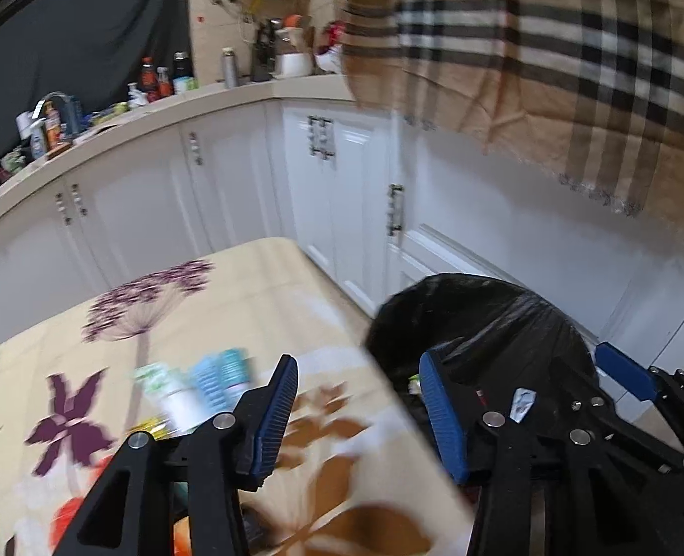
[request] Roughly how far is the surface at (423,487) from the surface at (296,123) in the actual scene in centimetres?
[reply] About 98.2 centimetres
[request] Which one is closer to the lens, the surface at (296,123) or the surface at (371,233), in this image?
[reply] The surface at (371,233)
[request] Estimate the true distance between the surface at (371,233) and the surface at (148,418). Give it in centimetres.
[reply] About 66.1 centimetres
